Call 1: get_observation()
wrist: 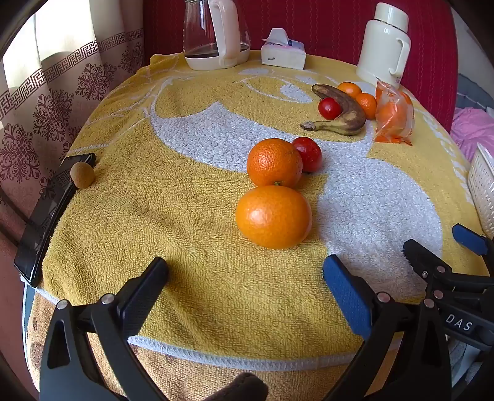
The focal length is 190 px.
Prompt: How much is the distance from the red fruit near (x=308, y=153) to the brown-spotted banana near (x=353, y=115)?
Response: around 103 millimeters

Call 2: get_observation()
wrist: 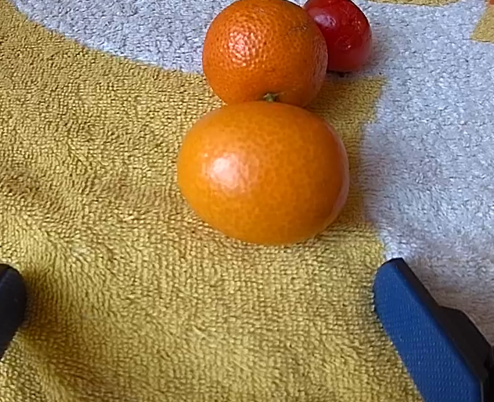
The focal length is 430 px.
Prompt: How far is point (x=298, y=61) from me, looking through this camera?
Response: around 117 millimeters

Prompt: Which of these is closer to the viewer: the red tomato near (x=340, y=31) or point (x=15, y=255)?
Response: point (x=15, y=255)

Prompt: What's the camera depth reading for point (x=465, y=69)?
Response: around 162 millimeters

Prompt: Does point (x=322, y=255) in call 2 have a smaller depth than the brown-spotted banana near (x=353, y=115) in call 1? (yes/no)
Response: yes

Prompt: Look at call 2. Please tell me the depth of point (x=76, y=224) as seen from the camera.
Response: around 115 millimeters

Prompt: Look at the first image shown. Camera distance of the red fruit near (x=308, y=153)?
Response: around 138 millimeters

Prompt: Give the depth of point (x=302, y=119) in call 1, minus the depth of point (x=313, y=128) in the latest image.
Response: 98 millimeters

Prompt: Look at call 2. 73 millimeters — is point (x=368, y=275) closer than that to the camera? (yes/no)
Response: no

